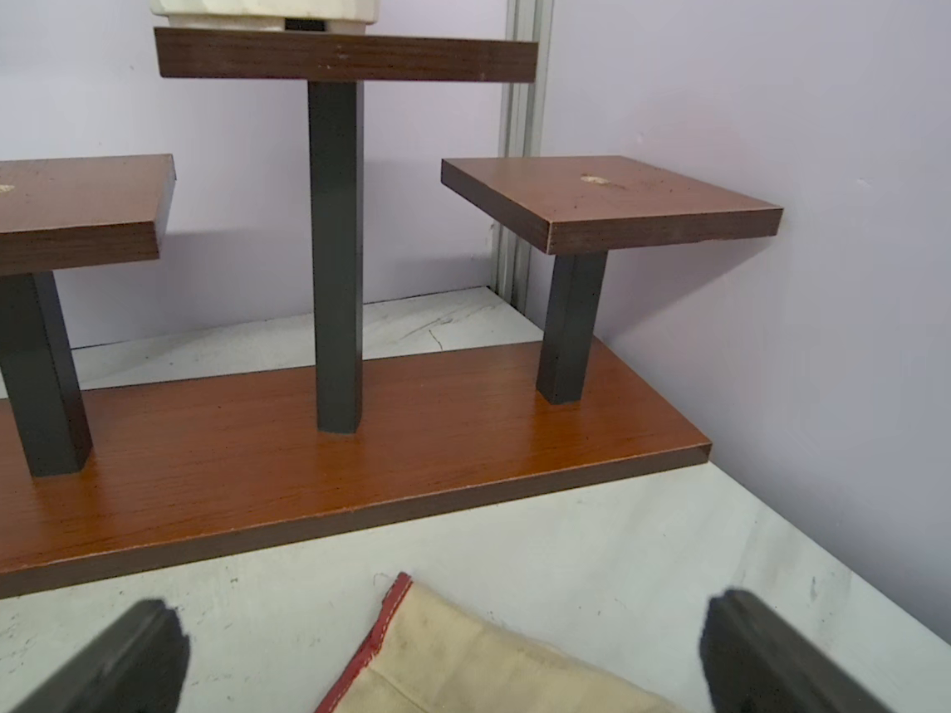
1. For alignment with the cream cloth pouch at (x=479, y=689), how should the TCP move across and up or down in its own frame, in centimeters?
Right 1.6cm, down 14.0cm
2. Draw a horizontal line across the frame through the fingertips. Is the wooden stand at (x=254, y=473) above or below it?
Above
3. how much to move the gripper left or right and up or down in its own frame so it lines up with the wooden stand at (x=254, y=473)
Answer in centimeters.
Left 10.8cm, down 13.7cm
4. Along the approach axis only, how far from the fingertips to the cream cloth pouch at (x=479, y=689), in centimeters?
7.5cm
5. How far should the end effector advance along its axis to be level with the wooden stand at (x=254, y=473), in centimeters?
18.7cm
